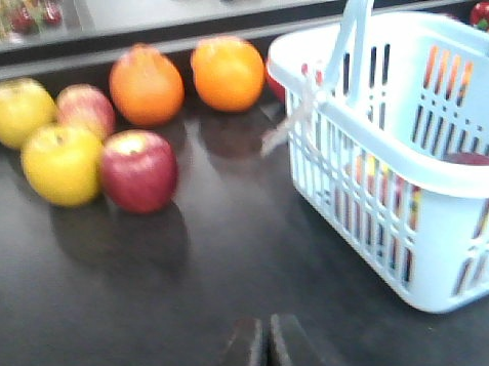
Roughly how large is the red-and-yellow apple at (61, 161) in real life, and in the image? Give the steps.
True span ≈ 8.4 cm
Opposite edges: (59, 205), (63, 125)
Span in pixels = √((63 - 59)² + (205 - 125)²) = 80 px
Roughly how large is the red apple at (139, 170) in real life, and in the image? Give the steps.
True span ≈ 8.7 cm
Opposite edges: (139, 130), (139, 212)
Span in pixels = 212 - 130 = 82 px
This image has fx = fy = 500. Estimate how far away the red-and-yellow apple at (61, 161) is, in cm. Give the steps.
Depth = focal length × true span / span in pixels = 500 × 8.4 / 80 = 52.5 cm
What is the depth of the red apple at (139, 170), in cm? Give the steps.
Depth = focal length × true span / span in pixels = 500 × 8.7 / 82 = 53.0 cm
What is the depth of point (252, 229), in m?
0.50
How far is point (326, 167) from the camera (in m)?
0.45
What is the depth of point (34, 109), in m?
0.61
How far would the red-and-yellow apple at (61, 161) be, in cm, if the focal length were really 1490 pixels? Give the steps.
Depth = focal length × true span / span in pixels = 1490 × 8.4 / 80 = 156.4 cm
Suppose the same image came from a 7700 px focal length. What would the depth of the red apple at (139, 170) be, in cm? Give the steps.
Depth = focal length × true span / span in pixels = 7700 × 8.7 / 82 = 817.0 cm
